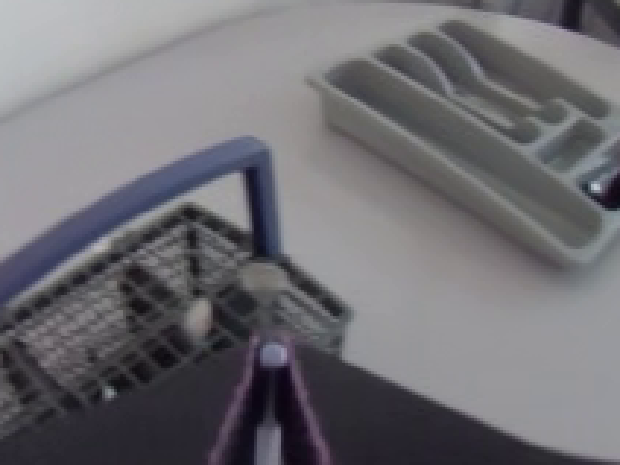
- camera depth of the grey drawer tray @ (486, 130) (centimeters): 66.7
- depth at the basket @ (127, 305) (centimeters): 38.6
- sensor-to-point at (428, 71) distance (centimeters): 77.0
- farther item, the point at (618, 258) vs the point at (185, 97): point at (185, 97)
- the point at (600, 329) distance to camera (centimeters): 53.6
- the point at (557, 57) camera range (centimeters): 91.8
